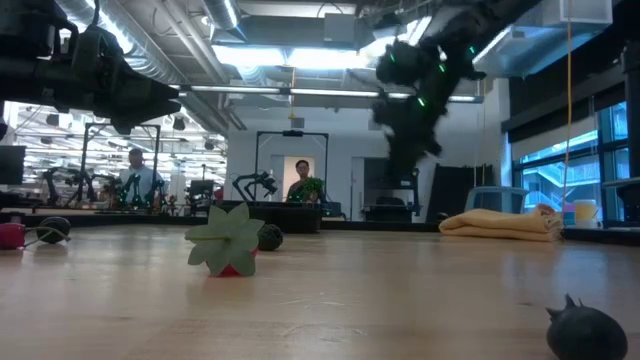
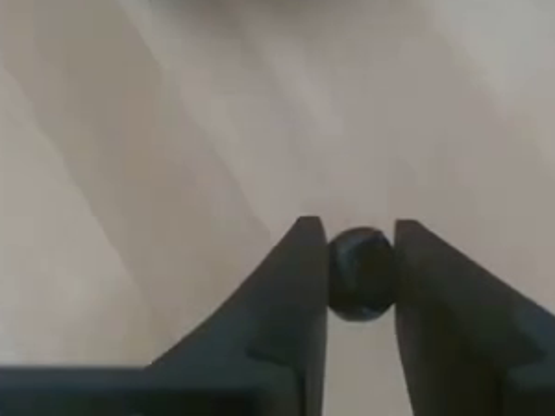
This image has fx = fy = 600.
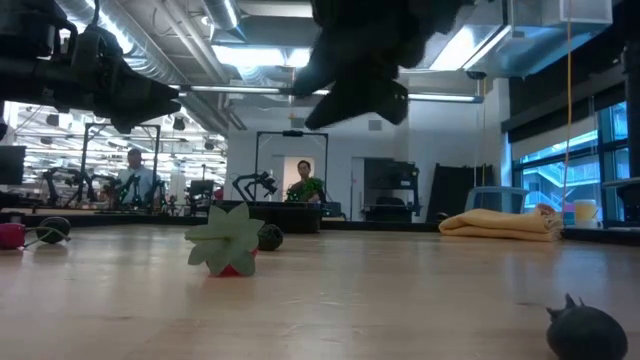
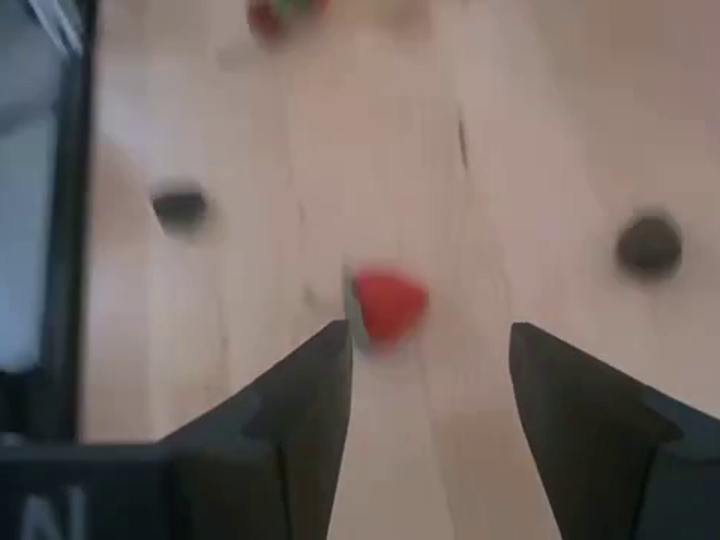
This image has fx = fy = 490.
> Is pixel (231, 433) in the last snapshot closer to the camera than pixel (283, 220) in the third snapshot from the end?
Yes.
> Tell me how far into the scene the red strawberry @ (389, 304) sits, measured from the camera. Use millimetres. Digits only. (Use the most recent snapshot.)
201
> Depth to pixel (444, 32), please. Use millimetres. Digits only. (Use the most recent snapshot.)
262
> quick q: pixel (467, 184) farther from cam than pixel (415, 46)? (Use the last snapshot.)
No.
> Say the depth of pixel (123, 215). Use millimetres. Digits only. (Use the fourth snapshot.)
301
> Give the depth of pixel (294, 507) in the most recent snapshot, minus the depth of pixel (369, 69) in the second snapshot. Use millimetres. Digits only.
-142
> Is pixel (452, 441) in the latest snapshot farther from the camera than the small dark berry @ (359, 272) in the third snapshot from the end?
Yes.
